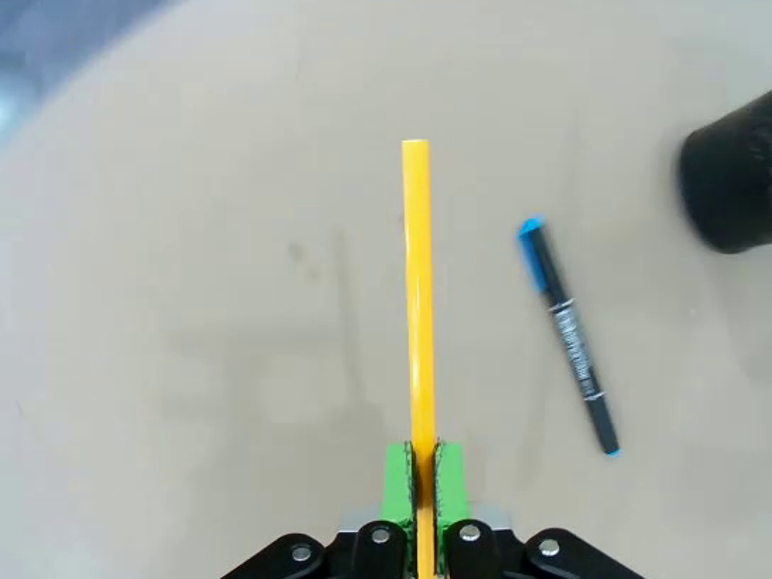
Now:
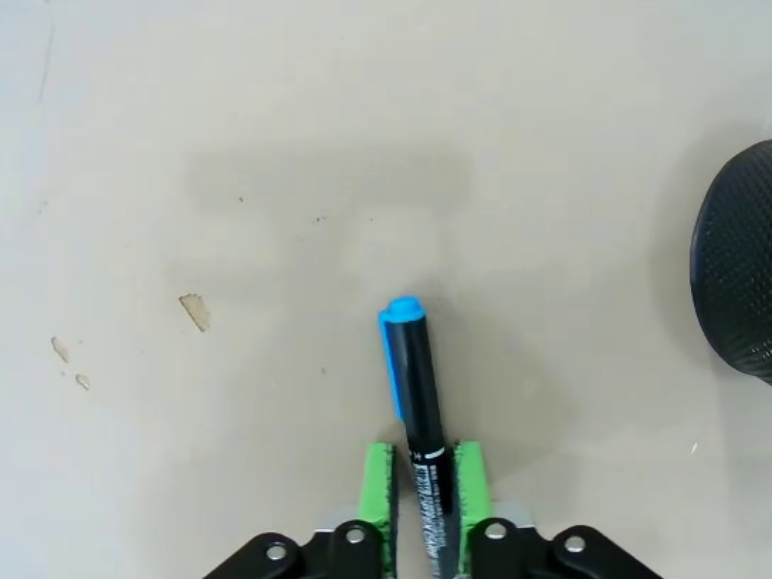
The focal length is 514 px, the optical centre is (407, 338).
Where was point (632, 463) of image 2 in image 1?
[658, 320]
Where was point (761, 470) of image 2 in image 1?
[736, 332]
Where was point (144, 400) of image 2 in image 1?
[362, 286]
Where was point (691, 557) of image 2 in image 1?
[709, 397]
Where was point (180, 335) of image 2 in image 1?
[396, 240]
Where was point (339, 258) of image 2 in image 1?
[494, 197]
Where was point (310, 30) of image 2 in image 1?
[471, 83]
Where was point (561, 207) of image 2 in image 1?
[599, 174]
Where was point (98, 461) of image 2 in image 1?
[311, 340]
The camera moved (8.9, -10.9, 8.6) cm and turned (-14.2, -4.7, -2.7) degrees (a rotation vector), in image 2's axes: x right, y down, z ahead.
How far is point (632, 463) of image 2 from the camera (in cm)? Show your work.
Match in image 1: (658, 320)
Lens distortion: too large to triangulate
Depth: about 15.9 cm
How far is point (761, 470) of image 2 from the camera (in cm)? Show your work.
Match in image 1: (736, 332)
Lens distortion: too large to triangulate
Depth: about 16.1 cm
